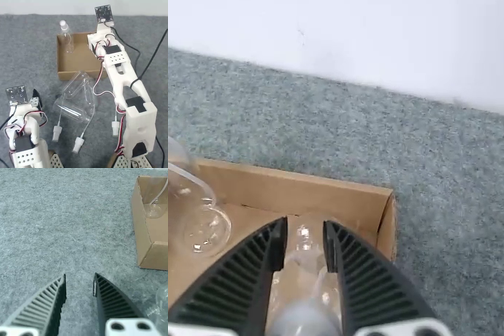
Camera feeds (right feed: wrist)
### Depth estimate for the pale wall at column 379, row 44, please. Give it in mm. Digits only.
327

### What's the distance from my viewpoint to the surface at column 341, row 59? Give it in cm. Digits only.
35.3

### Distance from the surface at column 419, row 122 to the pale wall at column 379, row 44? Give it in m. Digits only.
0.088

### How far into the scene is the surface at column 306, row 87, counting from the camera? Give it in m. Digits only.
0.365

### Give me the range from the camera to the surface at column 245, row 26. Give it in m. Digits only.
0.345

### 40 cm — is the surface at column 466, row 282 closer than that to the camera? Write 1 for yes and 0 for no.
1

